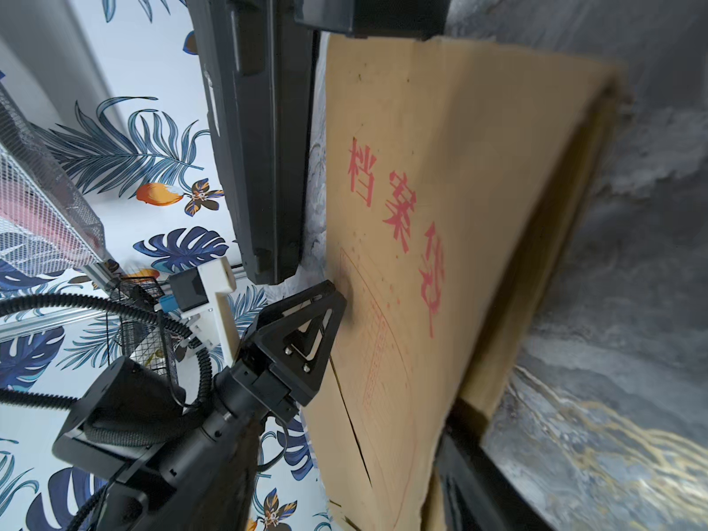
Q1. what depth is the point at [19, 332] at
Round it.
A1. The point at [19, 332] is at a depth of 31 inches.

Q2. Given the point at [576, 481] and the point at [681, 309], return the one farther from the camera.
A2. Of the point at [576, 481] and the point at [681, 309], the more remote from the camera is the point at [576, 481].

Q3. Distance of the point at [656, 203] from the lens? Round it.
A3. The point at [656, 203] is at a depth of 3 inches.

